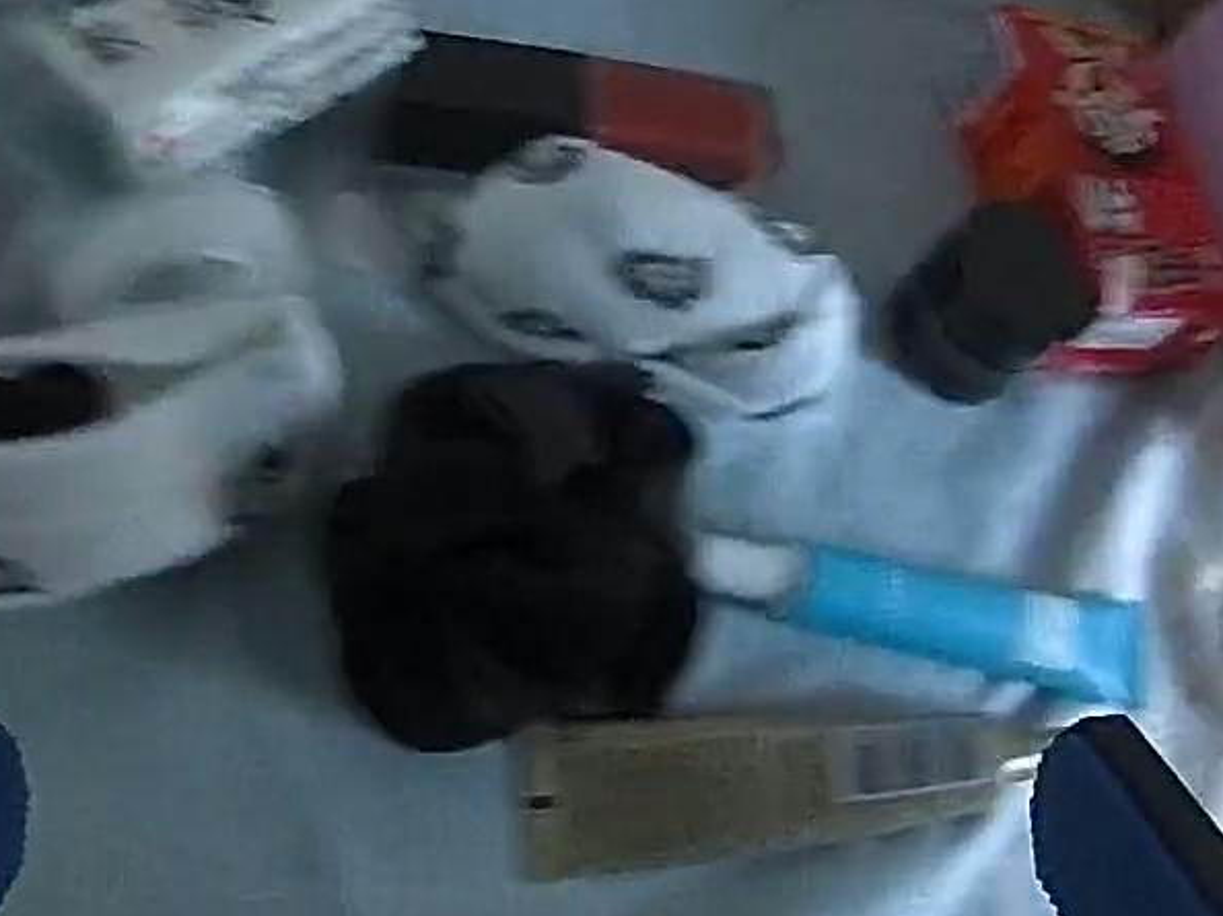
From the viewpoint of someone facing the lens, which side is the gold tube at x=744, y=789 on when compared to the patterned tissue pack, right or left?
(1) left
(2) right
1

Looking from the camera, on which side of the gold tube at x=744, y=789 would you fail to find the patterned tissue pack, right or left?
(1) right
(2) left
1

With x growing to the right, is centre_x minus the black jar's x less than zero?
(1) no
(2) yes
2

Which side of the black jar would you tap to send it away from the middle of the picture, right or left?
(1) left
(2) right
1

Splitting the image down the middle, would the right piece hold more or less of the blue tube at x=950, y=624 than the left piece?
(1) more
(2) less
1

